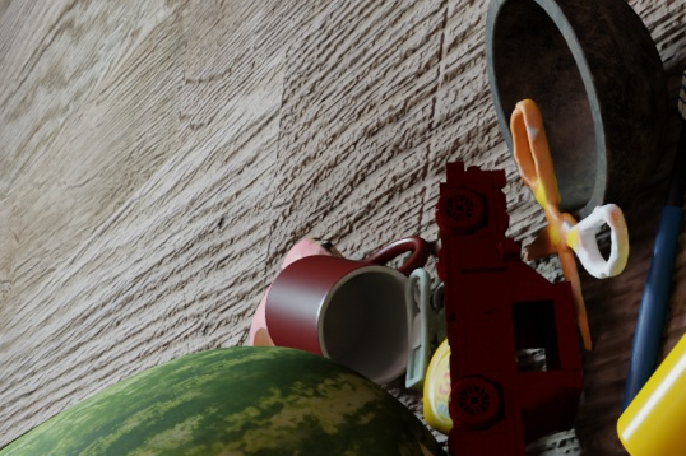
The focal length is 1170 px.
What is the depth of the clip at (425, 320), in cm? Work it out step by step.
Edges: (422, 267), (419, 384)
Physical size across the view ≈ 6.8 cm
Size in the image = √((422 - 419)² + (384 - 267)²) = 117 px
Depth = focal length · physical size / size in the image = 1170 · 6.8 / 117 = 68.0 cm
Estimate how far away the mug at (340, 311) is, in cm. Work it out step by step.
Edges: (251, 325), (409, 325)
Physical size across the view ≈ 9.9 cm
Size in the image = 409 - 251 = 158 px
Depth = focal length · physical size / size in the image = 1170 · 9.9 / 158 = 73.3 cm
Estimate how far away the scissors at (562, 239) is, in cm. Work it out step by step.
Edges: (524, 99), (590, 349)
Physical size across the view ≈ 12.2 cm
Size in the image = √((590 - 524)² + (349 - 99)²) = 259 px
Depth = focal length · physical size / size in the image = 1170 · 12.2 / 259 = 55.1 cm
